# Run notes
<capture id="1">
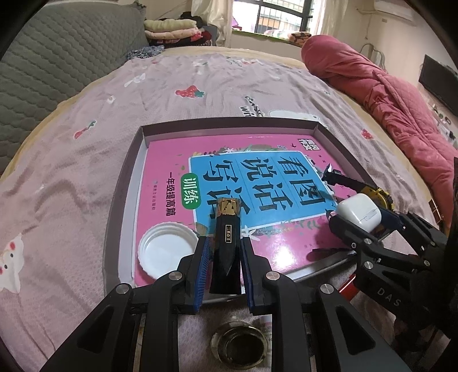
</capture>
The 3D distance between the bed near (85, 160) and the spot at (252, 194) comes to 247 mm.
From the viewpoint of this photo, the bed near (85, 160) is 203 mm away.
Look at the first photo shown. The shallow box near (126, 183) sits 166 mm from the camera.
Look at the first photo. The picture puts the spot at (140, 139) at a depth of 214 mm.
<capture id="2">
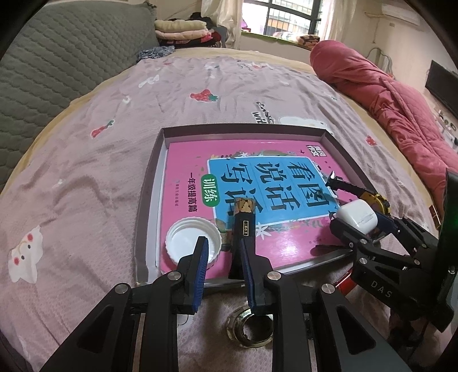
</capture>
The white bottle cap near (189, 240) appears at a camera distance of 157 mm.
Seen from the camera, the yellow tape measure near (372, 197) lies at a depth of 178 mm.
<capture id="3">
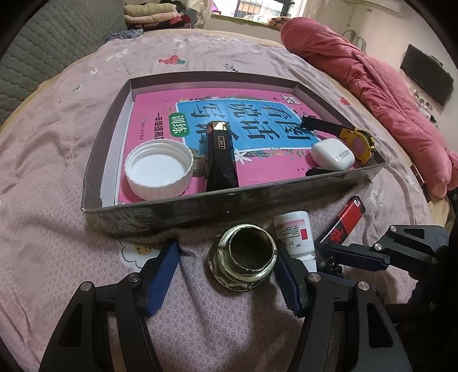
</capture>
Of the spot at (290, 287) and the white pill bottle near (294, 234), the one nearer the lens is the spot at (290, 287).
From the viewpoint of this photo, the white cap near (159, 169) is 117 mm away.
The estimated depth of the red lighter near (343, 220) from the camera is 140 mm.
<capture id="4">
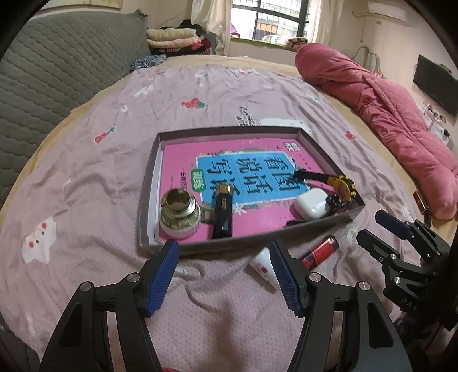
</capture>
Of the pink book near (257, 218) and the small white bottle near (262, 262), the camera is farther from the pink book.
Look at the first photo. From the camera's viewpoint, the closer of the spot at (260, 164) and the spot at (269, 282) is the spot at (269, 282).
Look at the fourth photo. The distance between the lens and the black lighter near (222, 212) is 199 mm.
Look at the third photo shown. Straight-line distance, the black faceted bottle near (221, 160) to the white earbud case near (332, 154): 112 mm.
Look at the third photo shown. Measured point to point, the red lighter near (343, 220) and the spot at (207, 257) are 129 mm apart.
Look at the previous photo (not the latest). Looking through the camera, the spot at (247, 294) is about 98 mm away.
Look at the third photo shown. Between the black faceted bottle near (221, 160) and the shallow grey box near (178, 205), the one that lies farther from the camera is the black faceted bottle.
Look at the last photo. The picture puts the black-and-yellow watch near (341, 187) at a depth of 235 mm.
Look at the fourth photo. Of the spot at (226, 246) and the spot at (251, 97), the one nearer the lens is the spot at (226, 246).
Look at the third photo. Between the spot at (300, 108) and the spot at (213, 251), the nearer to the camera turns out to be the spot at (213, 251).
